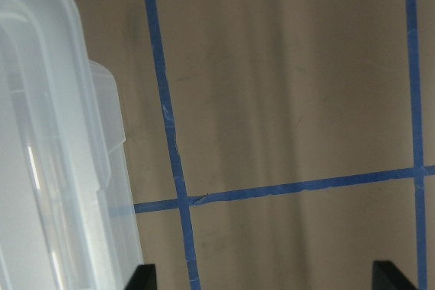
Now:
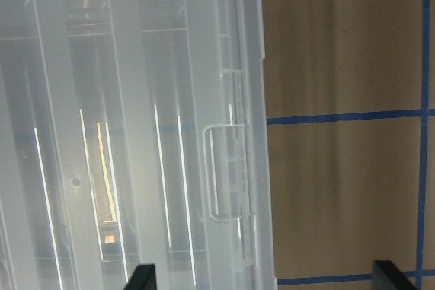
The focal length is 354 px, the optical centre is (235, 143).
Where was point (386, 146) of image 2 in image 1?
[370, 219]
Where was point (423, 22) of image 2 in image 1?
[410, 50]
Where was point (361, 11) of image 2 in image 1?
[322, 42]
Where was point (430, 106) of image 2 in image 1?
[425, 163]
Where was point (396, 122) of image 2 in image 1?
[381, 186]
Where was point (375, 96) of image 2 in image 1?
[350, 154]
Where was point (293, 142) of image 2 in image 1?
[243, 223]
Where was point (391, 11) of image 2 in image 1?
[363, 38]
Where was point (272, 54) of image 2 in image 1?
[202, 108]
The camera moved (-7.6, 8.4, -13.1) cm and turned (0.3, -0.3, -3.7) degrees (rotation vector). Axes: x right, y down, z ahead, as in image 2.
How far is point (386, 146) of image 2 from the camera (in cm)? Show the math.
Same point in image 1: (370, 219)
Lens distortion: small
Without the rotation = (370, 219) rotated by (-0.3, 0.3, 3.7) degrees = (367, 230)
Disparity in y = 230 - 146 = 84 px
Pixels from centre = 230 - 143 = 87 px
Depth = (focal length * move down - pixels from centre * move ahead) / disparity = (354 * 8.4 - 87 * (-13.1)) / 84 = (2973.6 - (-1139.7)) / 84 = 4113.3 / 84 = 49.0 cm
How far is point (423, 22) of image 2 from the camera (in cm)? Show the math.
Same point in image 1: (410, 50)
Lens distortion: small
Without the rotation = (410, 50) rotated by (-0.3, 0.3, 3.7) degrees = (418, 63)
Disparity in y = 63 - 22 = 41 px
Pixels from centre = 63 - 143 = -80 px
Depth = (focal length * move down - pixels from centre * move ahead) / disparity = (354 * 8.4 - (-80) * (-13.1)) / 41 = (2973.6 - 1048) / 41 = 1925.6 / 41 = 47.0 cm
